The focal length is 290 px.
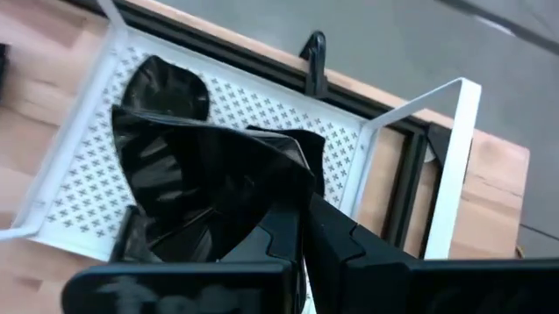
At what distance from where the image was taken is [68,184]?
28.3 centimetres

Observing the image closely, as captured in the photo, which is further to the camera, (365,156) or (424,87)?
(424,87)

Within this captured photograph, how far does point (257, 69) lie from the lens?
0.316 meters

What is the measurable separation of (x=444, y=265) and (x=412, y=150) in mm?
332

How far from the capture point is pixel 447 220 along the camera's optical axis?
0.595ft

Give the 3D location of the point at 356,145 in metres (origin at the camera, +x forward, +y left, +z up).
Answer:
(0.345, -0.093, 0.014)

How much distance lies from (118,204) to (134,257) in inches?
2.20

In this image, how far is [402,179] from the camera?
1.096 feet

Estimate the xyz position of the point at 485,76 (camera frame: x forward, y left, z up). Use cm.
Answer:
(137.7, -99.9, 38.9)

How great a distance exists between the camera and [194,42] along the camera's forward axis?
307 mm

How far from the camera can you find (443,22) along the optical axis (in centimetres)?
138.1

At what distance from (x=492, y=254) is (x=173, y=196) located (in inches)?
15.60

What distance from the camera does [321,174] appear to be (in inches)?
11.86

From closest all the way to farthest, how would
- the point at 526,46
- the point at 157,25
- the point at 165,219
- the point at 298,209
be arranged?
the point at 298,209, the point at 165,219, the point at 157,25, the point at 526,46

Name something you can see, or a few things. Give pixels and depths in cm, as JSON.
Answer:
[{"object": "black plate", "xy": [201, 187], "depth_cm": 12.3}, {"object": "white tray", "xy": [78, 187], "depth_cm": 28.4}]

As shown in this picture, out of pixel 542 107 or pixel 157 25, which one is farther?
pixel 542 107

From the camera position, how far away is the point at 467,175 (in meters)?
0.365

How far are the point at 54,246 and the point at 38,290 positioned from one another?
0.141ft
